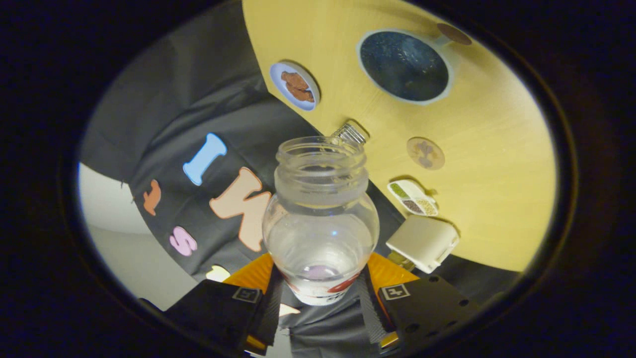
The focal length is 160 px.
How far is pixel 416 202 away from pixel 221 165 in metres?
0.814

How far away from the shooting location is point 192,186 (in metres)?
0.668

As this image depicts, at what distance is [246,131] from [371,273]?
792 millimetres

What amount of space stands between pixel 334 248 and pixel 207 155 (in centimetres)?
86.5

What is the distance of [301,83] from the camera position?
33.4 cm

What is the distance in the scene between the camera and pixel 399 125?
10.81 inches

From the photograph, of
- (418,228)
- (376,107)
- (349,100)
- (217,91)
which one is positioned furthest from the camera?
(217,91)

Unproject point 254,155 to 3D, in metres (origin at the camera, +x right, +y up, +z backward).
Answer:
(-0.312, 0.158, -0.689)

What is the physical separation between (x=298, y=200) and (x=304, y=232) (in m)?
0.019

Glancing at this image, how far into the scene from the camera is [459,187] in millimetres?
257

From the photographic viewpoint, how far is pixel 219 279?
0.646 meters

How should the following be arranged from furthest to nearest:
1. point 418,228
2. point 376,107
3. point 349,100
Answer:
1. point 418,228
2. point 349,100
3. point 376,107

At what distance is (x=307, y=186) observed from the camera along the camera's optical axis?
0.069 m

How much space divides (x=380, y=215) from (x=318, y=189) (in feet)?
2.466

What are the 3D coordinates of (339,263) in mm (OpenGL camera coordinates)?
(9, -48, -77)

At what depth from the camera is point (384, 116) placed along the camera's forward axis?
0.938 feet

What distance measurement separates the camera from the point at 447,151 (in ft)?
0.732

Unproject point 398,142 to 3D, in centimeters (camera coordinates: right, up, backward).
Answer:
(16.9, 10.9, -32.3)

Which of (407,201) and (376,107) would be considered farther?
(407,201)

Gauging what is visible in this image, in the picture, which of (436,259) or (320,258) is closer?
(320,258)

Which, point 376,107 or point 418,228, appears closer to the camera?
point 376,107

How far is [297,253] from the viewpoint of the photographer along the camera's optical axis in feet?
0.251

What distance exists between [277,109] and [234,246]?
79.8 cm
